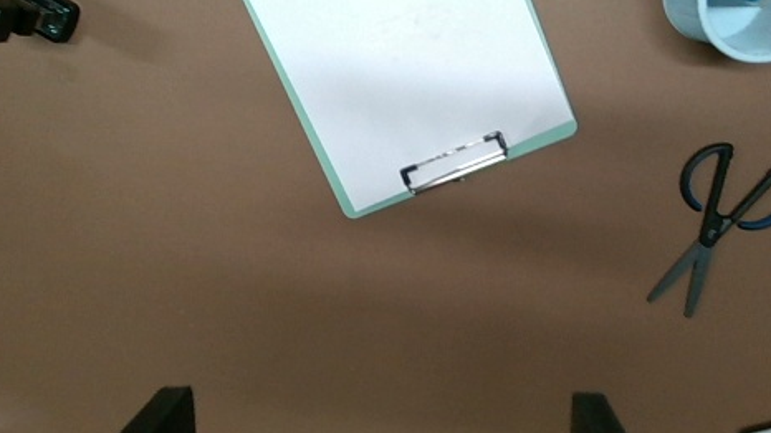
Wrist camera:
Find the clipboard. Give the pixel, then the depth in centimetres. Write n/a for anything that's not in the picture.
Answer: [387, 0], 53.1 cm
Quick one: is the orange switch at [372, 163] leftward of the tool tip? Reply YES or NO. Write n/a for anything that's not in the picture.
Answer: n/a
